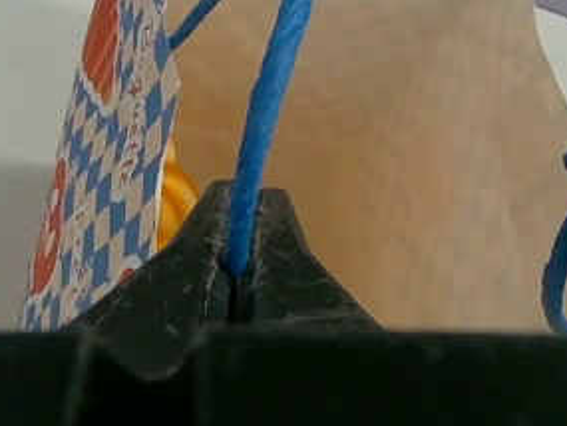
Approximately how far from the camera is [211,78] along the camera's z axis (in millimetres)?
373

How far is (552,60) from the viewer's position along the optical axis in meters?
0.704

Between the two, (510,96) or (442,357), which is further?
(510,96)

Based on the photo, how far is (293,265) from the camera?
0.103m

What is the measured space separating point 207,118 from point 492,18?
157 millimetres

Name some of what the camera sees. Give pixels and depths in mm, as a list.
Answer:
- paper bag (434, 110): 341 mm

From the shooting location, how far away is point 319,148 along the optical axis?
1.343 feet

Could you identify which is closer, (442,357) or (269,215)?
(442,357)

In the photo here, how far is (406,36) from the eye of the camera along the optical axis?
337 millimetres

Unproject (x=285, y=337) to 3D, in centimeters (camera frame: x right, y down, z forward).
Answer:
(0.0, 0.6, 3.7)

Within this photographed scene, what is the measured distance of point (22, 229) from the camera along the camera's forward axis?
0.453 metres

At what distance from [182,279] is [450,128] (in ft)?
0.810

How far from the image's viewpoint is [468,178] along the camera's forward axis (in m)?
0.308

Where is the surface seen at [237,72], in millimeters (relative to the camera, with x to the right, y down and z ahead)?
(-22, -67, 368)

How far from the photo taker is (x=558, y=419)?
1.33 inches

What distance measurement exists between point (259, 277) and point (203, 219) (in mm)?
28

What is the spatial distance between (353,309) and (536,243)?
184mm

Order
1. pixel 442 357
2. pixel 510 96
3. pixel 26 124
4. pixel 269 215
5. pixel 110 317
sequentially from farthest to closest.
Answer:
pixel 26 124 > pixel 510 96 > pixel 269 215 > pixel 110 317 > pixel 442 357
